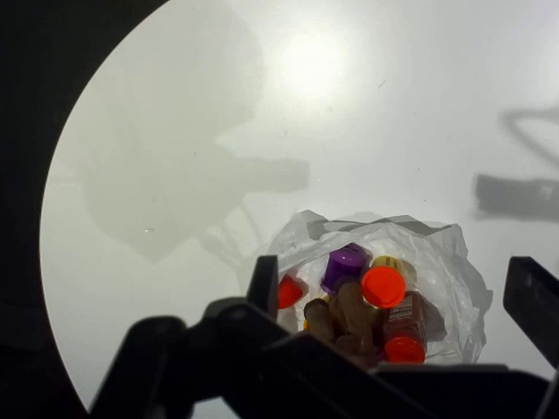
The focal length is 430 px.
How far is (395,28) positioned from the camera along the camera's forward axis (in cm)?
45.7

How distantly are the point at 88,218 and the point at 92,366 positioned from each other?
276 millimetres

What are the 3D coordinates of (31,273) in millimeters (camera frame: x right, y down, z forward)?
(-1050, 272, 1910)

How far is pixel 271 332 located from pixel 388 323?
40.4 centimetres

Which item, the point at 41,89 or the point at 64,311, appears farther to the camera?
the point at 41,89

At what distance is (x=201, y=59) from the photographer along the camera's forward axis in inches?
21.14

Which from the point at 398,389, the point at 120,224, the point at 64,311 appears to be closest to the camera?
the point at 398,389

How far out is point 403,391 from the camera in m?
0.083

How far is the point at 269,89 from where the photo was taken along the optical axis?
1.707 feet

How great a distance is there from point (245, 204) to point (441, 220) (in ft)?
0.820

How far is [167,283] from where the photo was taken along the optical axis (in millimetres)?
651

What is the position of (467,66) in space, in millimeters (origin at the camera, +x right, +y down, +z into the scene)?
(202, -154, 445)

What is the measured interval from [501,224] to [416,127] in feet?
0.493

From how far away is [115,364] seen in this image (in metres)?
0.098

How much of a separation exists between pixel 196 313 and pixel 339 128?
35.1 centimetres

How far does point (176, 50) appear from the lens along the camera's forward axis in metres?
0.544

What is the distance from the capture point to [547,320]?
0.126 meters

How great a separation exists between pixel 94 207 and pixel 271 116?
31.2 cm

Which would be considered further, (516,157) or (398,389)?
(516,157)

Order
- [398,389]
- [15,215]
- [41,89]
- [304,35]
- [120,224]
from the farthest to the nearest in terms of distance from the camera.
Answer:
[15,215]
[41,89]
[120,224]
[304,35]
[398,389]

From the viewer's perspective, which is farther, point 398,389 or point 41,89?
point 41,89

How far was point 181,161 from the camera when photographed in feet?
1.919

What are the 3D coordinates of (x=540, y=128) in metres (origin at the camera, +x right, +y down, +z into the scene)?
(0.279, -0.087, 0.439)
